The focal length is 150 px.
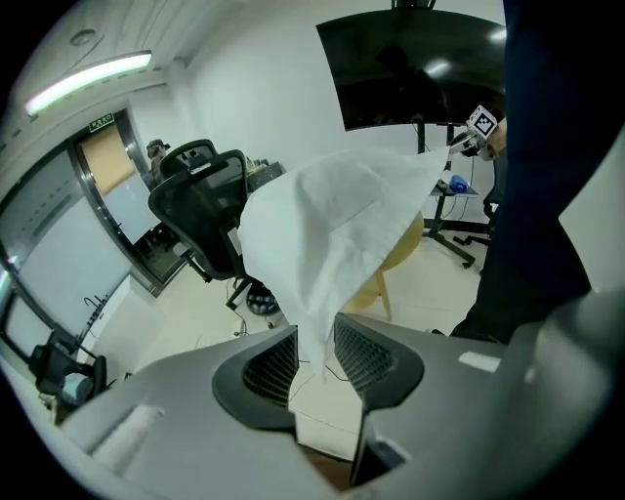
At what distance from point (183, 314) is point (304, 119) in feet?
7.975

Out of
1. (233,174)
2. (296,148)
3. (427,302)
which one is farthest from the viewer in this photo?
(296,148)

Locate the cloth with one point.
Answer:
[331,224]

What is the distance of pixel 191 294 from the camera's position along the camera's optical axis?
148.1cm

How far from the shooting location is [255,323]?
3.395 feet

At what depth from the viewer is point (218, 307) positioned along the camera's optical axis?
1.253m

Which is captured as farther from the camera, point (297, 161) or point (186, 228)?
point (297, 161)

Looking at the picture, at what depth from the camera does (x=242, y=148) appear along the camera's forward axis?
151.7cm

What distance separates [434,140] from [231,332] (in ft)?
7.337

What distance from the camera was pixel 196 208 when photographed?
585 millimetres

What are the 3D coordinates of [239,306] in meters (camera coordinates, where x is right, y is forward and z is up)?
(-0.672, 1.191, -0.543)

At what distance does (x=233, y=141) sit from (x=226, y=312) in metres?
1.973

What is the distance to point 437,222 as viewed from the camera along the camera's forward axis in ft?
3.318

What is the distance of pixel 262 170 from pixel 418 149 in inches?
53.47

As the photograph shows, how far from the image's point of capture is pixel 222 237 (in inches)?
28.85

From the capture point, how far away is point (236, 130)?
4.467ft

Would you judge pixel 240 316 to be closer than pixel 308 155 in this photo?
Yes

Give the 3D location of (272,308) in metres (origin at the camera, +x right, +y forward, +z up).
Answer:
(-0.303, 1.013, -0.457)
